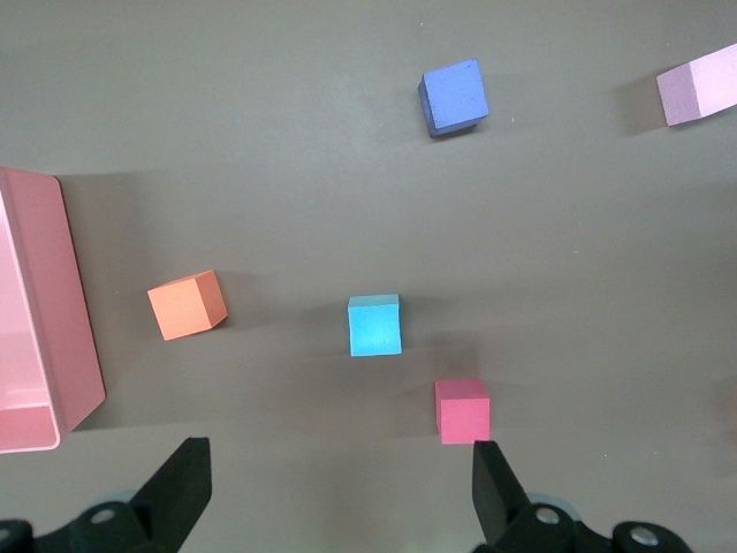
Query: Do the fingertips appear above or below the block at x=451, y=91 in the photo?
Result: below
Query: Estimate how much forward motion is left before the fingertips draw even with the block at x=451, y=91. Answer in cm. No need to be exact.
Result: 32 centimetres
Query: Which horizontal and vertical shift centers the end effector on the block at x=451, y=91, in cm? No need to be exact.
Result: 9 centimetres right, 23 centimetres up
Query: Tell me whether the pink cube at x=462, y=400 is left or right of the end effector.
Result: right
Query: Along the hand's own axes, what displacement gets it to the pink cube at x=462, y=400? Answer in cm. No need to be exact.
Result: 12 centimetres right, 11 centimetres down, 35 centimetres forward
